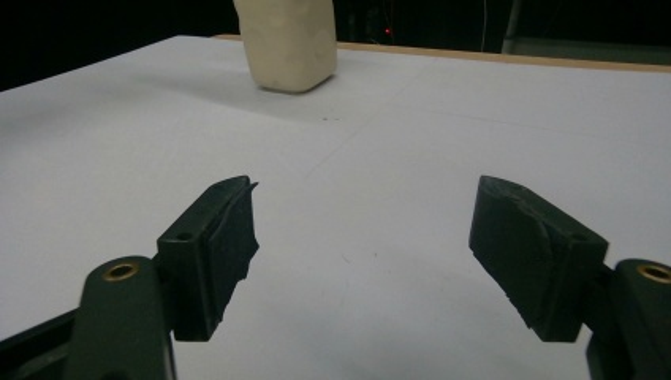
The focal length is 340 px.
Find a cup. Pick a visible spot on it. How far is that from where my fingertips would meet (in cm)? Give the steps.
Where the fingertips would meet: at (361, 216), depth ≈ 11.2 cm
Cup: at (287, 41), depth ≈ 32.7 cm
Ahead = object depth − fingertip depth = 32.7 − 11.2 = 21.5 cm
Right of the fingertips ≈ -5.4 cm
Down from the fingertips ≈ -15.0 cm
Straight-line distance = √(ahead² + right² + down²) = √(21.5² + (-5.4)² + (-15.0)²) = 26.8 cm
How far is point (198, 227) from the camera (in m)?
0.07
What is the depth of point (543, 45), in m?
1.34
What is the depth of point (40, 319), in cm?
16.9
